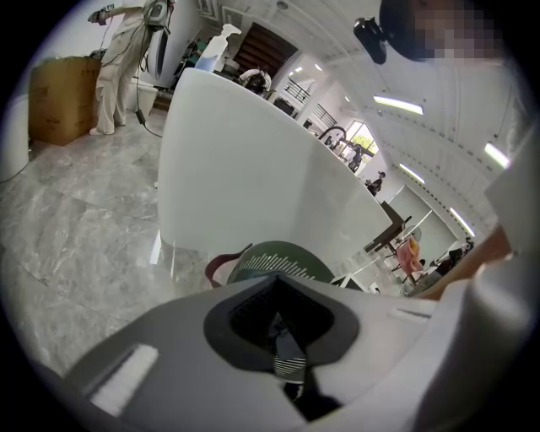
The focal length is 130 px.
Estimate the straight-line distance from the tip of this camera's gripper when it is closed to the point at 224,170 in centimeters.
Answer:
26.8

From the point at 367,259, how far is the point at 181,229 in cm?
211.5

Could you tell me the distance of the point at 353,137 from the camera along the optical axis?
5777mm

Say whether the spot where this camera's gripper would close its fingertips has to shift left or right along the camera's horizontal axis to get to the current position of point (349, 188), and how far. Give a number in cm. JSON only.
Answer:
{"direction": "right", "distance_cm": 26.9}

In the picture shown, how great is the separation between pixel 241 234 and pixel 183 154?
0.32 metres

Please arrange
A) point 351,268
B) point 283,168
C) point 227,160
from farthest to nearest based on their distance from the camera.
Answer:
point 351,268 → point 283,168 → point 227,160

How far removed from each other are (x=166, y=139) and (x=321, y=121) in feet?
32.53

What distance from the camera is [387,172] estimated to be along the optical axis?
474.0cm

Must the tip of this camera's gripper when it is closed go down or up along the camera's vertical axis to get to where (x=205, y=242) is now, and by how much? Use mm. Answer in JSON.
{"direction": "down", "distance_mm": 55}

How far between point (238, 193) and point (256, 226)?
0.494ft

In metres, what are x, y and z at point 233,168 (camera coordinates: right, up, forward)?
(-0.095, 0.110, 0.286)

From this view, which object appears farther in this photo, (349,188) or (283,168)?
(349,188)

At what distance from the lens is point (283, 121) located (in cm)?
23.4

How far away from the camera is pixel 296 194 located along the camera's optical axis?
38.3 cm

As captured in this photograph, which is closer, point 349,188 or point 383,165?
point 349,188

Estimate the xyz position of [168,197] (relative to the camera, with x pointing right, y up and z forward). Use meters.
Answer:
(-0.294, 0.047, 0.297)

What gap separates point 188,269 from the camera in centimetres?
41.0

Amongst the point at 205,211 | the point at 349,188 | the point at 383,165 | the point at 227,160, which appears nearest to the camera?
the point at 227,160

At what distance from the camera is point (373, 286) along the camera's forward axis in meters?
1.02

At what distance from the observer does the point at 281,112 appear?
221 millimetres

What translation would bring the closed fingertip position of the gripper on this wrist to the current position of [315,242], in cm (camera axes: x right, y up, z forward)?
(20.9, -9.3, 52.4)

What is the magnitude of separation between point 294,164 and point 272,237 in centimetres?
30.7

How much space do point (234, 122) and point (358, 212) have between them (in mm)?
606

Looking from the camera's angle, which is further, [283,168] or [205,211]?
[205,211]

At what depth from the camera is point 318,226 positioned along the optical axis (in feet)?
1.76

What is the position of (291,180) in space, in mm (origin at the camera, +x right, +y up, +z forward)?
(51, 93, 346)

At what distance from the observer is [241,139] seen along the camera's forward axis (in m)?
0.24
